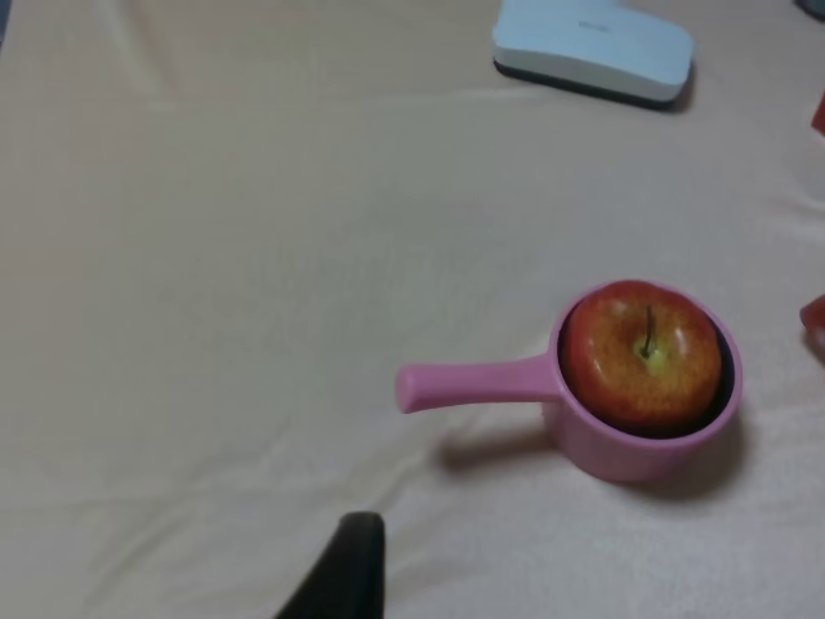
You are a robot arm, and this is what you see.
Q1. How wide do my fingers need to spread to hold the apple near <640, 348>? Use centimeters. Reply in plain English.
A1. Best guess: 6.9 centimeters.

